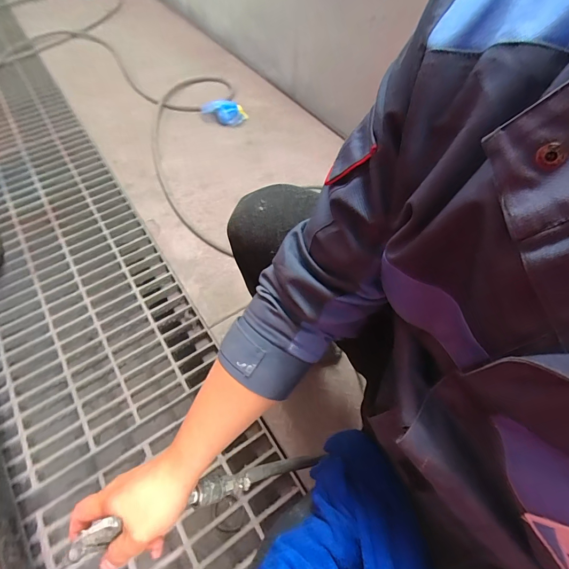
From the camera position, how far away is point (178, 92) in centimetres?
139.1

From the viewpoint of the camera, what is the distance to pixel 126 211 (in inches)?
42.11

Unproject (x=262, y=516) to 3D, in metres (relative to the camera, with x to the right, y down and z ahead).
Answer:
(-0.041, 0.427, 0.640)

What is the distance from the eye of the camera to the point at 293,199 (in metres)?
0.400

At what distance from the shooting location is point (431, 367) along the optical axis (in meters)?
0.276

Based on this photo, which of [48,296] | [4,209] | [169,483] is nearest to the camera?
[169,483]

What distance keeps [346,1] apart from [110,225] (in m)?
0.950

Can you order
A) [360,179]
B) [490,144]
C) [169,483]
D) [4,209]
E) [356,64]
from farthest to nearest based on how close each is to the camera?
[356,64] > [4,209] > [169,483] > [360,179] > [490,144]

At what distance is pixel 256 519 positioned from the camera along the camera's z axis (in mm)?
634

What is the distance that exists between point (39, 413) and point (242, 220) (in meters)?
0.704

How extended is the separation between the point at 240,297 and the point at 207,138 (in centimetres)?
69.0

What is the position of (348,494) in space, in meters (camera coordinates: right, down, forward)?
(0.068, 0.224, 0.371)

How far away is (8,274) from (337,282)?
3.421 ft

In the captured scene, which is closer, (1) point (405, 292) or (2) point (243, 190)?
(1) point (405, 292)

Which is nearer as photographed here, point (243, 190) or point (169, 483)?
point (169, 483)

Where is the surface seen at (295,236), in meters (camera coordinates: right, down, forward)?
(0.010, -0.046, 0.323)

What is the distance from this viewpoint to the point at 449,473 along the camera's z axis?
0.240m

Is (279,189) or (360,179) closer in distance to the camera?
(360,179)

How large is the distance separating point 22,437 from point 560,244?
0.903 m

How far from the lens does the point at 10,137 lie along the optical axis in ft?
4.295

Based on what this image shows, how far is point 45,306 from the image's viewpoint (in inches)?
34.64

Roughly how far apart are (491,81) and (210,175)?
1.044 meters

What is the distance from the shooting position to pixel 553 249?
14.6cm
